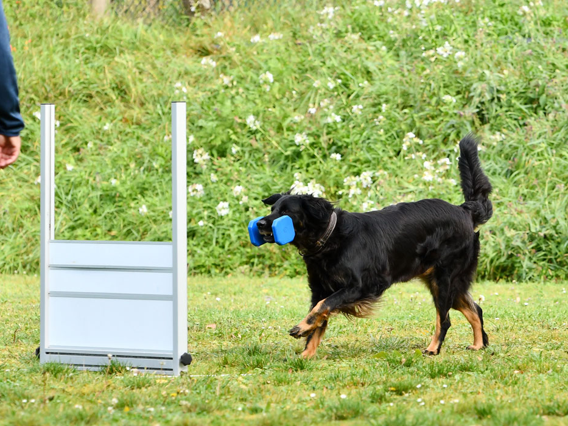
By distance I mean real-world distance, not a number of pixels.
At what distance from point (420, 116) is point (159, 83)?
4673 millimetres

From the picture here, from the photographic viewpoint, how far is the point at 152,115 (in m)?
20.8

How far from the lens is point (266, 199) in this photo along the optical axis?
32.9 ft

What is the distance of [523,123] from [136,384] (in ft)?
39.1

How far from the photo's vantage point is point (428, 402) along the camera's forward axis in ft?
21.2

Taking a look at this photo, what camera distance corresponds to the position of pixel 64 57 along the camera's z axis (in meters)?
23.2

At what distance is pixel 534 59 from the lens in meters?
19.3

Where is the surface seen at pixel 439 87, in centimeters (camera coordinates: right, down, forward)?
(199, -161, 1916)

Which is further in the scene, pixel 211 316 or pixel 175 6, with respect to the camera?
pixel 175 6

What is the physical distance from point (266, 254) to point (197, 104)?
3691 millimetres

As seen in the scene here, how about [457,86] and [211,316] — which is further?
[457,86]

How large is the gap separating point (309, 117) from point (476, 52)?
242cm

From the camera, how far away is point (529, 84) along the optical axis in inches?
737

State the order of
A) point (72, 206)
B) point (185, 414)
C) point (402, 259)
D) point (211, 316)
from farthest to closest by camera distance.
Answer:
point (72, 206)
point (211, 316)
point (402, 259)
point (185, 414)

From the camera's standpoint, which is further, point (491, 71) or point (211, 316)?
point (491, 71)

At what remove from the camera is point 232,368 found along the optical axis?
27.6 feet

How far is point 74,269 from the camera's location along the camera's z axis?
8359 millimetres

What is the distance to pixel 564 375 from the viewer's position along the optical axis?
7.58m

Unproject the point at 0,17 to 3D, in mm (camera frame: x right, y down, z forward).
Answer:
(-1155, -797, 6089)

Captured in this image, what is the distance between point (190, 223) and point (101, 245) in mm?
9978

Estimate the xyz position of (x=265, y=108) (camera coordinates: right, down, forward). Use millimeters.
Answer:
(-241, -1386, 19734)

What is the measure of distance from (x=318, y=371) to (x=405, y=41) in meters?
13.3

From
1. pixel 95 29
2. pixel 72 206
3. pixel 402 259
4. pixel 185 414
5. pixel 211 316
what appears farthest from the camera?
pixel 95 29
